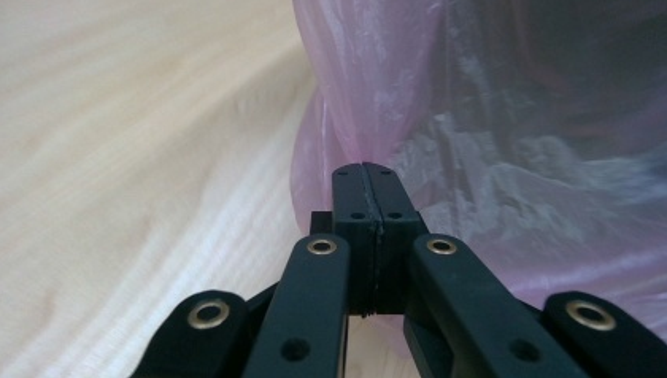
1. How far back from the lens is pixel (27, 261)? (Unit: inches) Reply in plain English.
The camera depth at pixel (27, 261) is 6.5 in.
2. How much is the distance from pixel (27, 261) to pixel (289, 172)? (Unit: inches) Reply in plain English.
The direct distance between pixel (27, 261) and pixel (289, 172) works out to 5.4 in.
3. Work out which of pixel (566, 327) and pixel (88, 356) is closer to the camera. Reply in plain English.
From the camera's viewpoint, the closer of pixel (566, 327) and pixel (88, 356) is pixel (566, 327).
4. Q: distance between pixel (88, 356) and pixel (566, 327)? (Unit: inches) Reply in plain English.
As the crow flies, pixel (88, 356) to pixel (566, 327) is 6.7 in.
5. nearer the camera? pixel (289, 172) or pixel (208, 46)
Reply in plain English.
When pixel (289, 172) and pixel (208, 46) are compared by distance to the camera, the closer is pixel (289, 172).
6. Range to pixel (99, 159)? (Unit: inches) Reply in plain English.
The range from the camera to pixel (99, 159) is 8.3 in.
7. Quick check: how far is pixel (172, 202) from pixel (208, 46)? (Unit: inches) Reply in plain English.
Pixel (172, 202) and pixel (208, 46) sit about 6.8 in from each other.
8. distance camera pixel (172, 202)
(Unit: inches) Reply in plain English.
The camera's distance to pixel (172, 202) comes out to 7.6 in.
